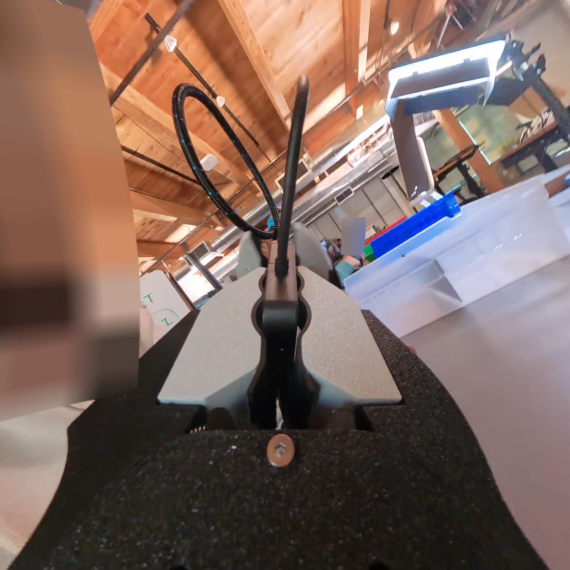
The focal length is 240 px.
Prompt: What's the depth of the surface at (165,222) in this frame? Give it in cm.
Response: The depth is 482.1cm.

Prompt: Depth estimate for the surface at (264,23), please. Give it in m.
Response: It's roughly 2.583m from the lens.

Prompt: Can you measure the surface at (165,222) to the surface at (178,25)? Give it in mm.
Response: ~3228mm

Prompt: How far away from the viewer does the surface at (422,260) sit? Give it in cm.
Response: 32.4cm or so.

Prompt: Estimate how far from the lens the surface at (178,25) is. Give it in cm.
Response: Its depth is about 214.7cm.

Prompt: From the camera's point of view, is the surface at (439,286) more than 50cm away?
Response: No.

